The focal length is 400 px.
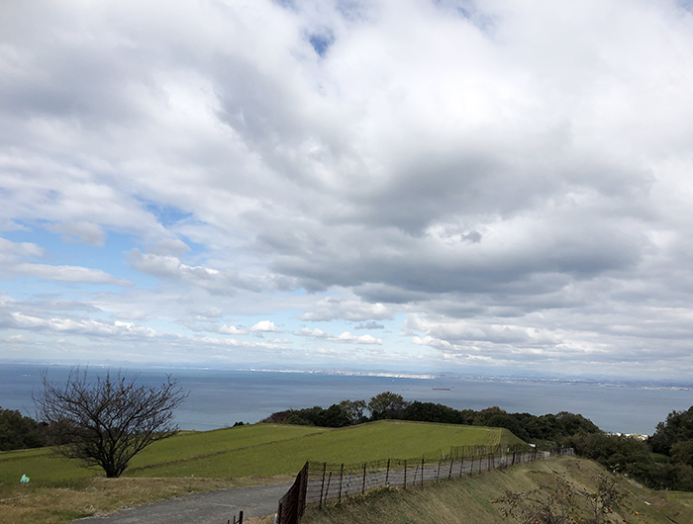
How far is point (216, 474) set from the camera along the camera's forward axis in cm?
3453

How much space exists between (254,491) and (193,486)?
3.16 m

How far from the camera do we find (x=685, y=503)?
149 ft

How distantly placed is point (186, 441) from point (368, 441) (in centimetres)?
2461

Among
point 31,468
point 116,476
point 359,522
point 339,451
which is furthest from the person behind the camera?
point 339,451

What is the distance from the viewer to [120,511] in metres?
14.6

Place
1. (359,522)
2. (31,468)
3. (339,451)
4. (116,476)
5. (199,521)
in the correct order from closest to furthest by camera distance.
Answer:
(199,521) < (359,522) < (116,476) < (31,468) < (339,451)

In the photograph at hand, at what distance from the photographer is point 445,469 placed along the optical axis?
32000 millimetres

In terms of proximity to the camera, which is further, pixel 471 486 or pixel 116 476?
pixel 471 486

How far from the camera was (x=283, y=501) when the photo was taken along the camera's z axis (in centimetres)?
1262

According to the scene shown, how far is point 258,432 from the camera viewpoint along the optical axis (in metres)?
62.7

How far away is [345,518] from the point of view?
55.8 ft

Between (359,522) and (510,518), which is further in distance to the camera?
(510,518)

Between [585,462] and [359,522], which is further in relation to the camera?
[585,462]

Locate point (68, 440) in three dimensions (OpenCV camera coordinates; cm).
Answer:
(-1557, 1002, 2222)

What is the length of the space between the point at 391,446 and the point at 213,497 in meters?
38.1

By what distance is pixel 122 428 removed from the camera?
78.4ft

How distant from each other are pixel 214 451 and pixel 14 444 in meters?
36.3

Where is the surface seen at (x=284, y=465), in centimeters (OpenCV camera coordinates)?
(-591, 1943, 3784)

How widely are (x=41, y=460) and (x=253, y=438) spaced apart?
25.2 m

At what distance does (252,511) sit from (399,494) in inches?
359

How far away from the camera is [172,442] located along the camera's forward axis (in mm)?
52562

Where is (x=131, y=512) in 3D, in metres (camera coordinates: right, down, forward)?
(-7.98, 9.30, 14.68)
